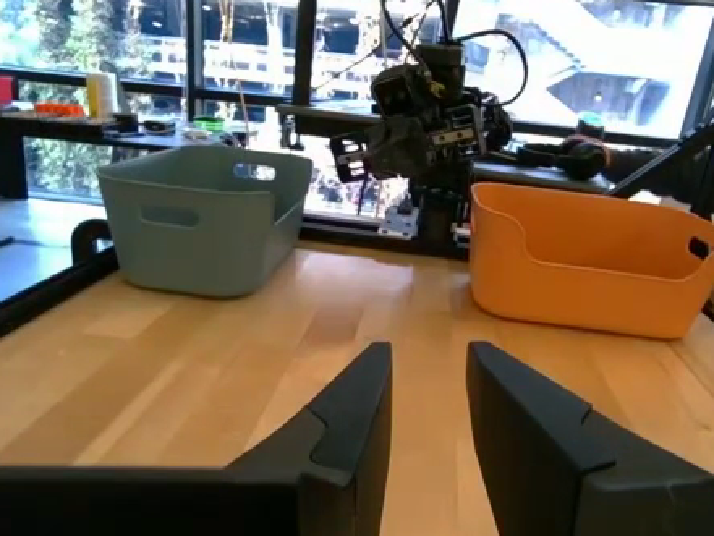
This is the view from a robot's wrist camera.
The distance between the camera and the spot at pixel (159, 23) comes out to 3235 mm.
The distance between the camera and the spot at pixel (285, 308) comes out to 551 mm.
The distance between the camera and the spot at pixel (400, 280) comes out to 649 mm.
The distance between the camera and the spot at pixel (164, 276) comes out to 547 mm.
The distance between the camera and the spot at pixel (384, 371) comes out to 89 mm.
